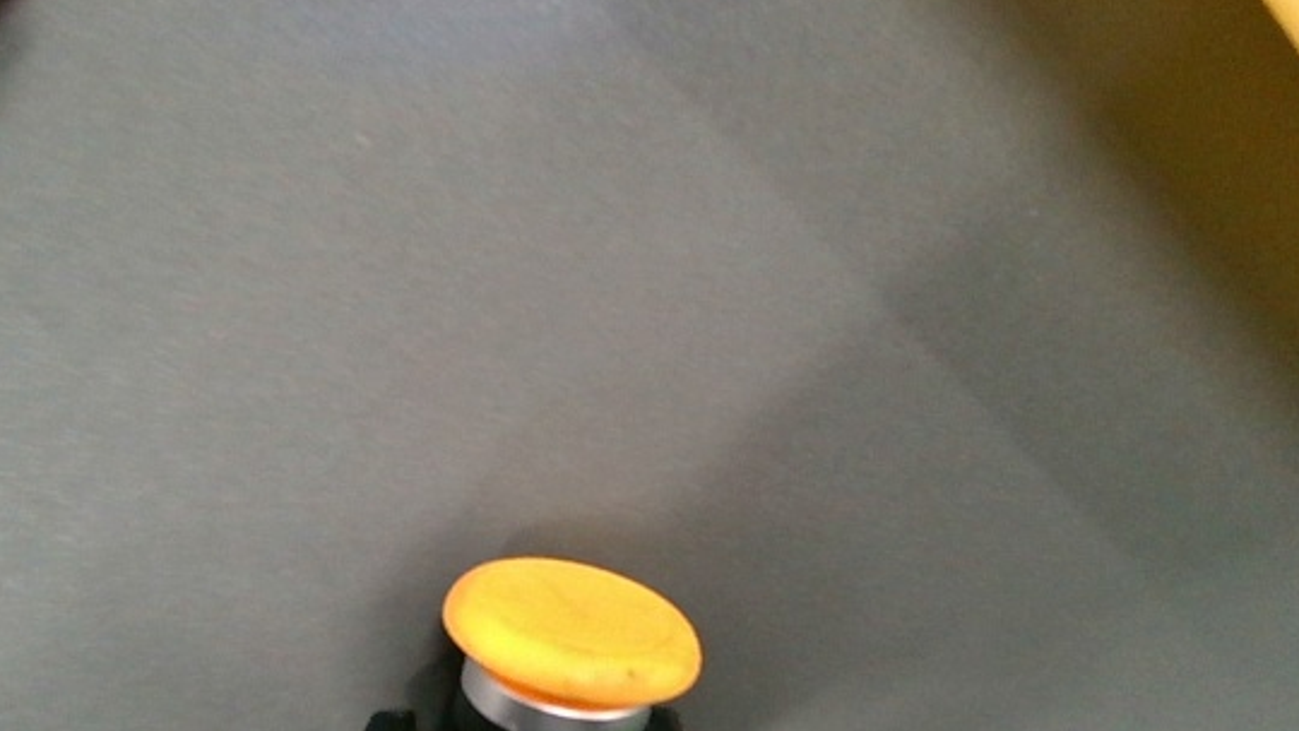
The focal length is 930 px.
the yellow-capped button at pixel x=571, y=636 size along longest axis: 40 millimeters.
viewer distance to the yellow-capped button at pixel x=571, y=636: 136 millimeters.
